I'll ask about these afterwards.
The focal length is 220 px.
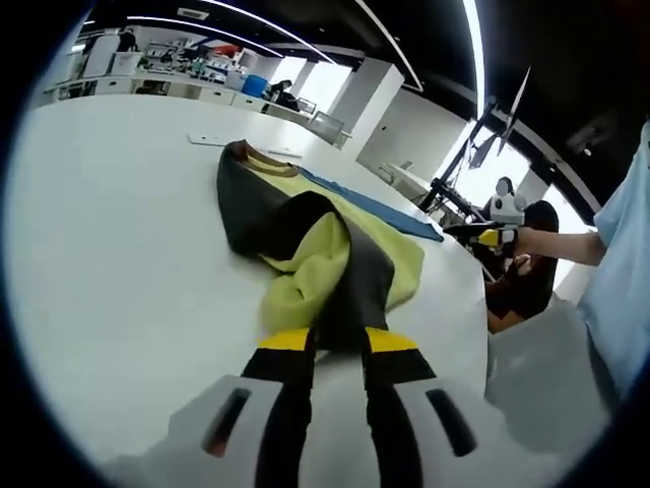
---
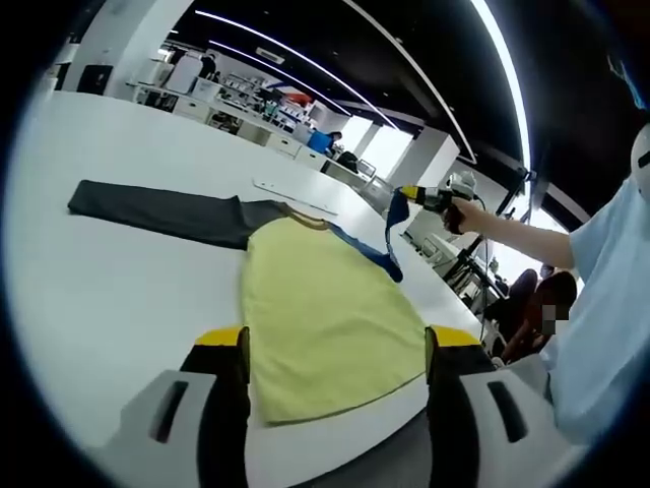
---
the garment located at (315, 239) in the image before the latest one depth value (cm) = 17
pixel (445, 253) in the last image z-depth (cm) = 217
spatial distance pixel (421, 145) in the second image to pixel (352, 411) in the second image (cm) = 496
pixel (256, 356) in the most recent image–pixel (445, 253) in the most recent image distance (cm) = 239
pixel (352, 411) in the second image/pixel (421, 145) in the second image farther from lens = pixel (421, 145) in the second image
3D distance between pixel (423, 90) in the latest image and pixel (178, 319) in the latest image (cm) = 429
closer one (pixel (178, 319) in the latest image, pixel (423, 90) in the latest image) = pixel (178, 319) in the latest image
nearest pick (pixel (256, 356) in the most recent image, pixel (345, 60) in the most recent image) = pixel (256, 356) in the most recent image
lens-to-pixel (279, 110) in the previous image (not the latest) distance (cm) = 233
